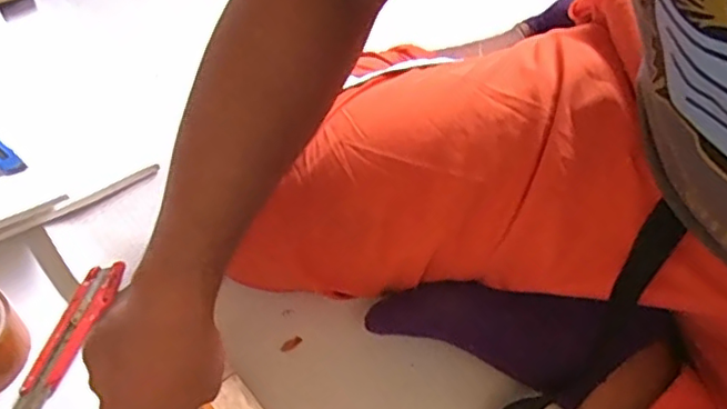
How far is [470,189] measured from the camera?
18.99 inches

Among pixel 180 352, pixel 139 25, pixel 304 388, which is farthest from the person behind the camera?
pixel 139 25

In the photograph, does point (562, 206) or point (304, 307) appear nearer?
point (562, 206)

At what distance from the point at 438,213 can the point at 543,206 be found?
0.075 meters

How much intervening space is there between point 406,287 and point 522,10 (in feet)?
1.842

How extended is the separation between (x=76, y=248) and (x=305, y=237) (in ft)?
0.870

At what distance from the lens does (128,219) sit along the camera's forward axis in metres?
0.643

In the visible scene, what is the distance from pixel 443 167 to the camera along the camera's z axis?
47.8cm

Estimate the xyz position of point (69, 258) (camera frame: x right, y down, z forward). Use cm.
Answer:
(-28.5, 5.2, 61.9)

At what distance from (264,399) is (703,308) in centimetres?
33.4

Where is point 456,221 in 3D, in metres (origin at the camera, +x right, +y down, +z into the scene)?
(0.070, 0.013, 0.492)

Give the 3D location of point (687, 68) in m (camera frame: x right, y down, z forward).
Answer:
(0.162, -0.068, 0.332)

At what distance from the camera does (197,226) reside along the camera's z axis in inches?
15.59

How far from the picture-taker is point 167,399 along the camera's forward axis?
41.5cm

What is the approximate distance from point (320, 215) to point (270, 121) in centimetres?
11.8

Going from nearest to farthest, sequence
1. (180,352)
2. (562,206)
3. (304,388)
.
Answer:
(180,352) < (562,206) < (304,388)

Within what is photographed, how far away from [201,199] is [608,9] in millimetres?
336

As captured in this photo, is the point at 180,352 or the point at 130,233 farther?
the point at 130,233

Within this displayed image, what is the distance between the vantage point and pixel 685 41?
12.60 inches

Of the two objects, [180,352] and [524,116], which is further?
[524,116]

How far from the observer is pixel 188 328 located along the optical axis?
1.333ft

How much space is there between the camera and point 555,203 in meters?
0.478

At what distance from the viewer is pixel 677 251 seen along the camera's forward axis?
1.475ft
